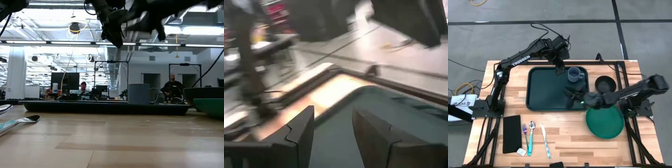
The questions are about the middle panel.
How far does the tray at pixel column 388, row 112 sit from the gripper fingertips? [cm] 36.1 centimetres
